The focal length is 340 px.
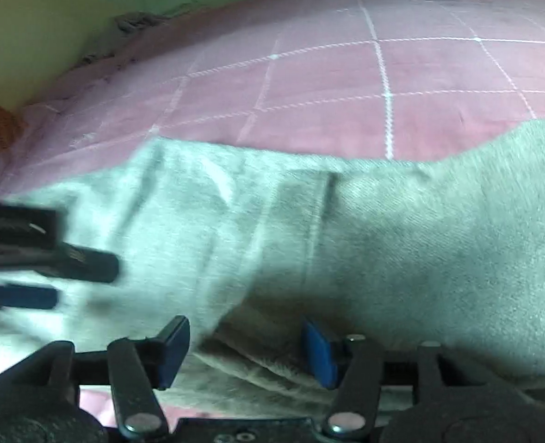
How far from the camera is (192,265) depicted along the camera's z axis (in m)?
0.23

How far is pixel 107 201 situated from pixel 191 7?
1.82m

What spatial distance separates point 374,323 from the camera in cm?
15.0

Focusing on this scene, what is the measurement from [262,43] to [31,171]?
519 mm

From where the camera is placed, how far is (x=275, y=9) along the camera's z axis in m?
0.85

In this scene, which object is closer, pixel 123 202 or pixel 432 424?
pixel 432 424

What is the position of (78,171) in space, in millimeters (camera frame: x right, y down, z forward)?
(-298, -82, 471)

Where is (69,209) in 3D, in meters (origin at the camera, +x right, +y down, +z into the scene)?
(-0.234, -0.017, 0.351)

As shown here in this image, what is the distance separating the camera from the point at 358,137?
12.06 inches

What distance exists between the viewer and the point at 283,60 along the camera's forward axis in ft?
1.59

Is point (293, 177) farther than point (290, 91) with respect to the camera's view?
No

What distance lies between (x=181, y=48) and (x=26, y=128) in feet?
1.48

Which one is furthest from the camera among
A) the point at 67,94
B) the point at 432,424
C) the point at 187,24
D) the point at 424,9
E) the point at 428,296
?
the point at 187,24

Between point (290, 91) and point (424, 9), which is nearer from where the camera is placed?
point (290, 91)

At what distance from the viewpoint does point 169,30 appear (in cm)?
113.7

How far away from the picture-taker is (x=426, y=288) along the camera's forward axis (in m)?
0.15

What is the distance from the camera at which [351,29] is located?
511 mm

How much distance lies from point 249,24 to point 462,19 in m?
0.52

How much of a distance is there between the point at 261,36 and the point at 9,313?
63.1cm

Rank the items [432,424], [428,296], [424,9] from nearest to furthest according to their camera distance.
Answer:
[432,424]
[428,296]
[424,9]

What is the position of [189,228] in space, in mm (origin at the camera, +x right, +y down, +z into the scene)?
(-63, 5, 258)

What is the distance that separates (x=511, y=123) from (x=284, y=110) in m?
0.24

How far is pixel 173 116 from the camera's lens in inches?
18.40
